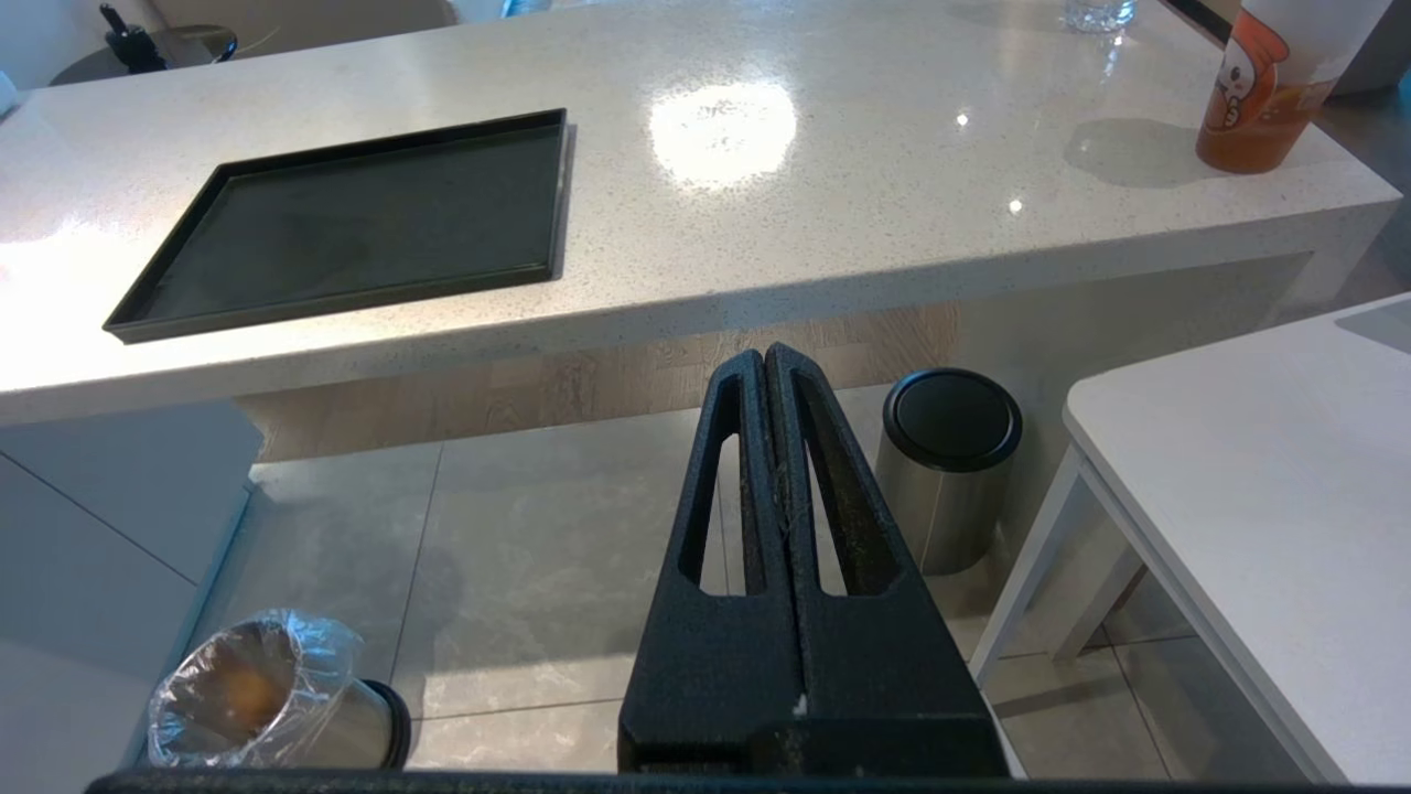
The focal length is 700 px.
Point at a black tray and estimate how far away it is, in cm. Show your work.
Pixel: (399, 218)
Edges: (151, 260), (561, 193)
Span in the image = sqrt((561 - 151)^2 + (260 - 193)^2) = 415 px
Actual span ≈ 36.0 cm
Distance = focal length * actual span / span in the image = 700 * 36.0 / 415 = 60.7 cm
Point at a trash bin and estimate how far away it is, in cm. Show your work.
Pixel: (952, 426)
Edges: (877, 453), (1004, 488)
Span in the image = sqrt((1004 - 877)^2 + (488 - 453)^2) = 132 px
Actual span ≈ 19.3 cm
Distance = focal length * actual span / span in the image = 700 * 19.3 / 132 = 102.3 cm
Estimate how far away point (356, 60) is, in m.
0.872
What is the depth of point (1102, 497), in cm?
52.6
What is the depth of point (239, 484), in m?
1.366
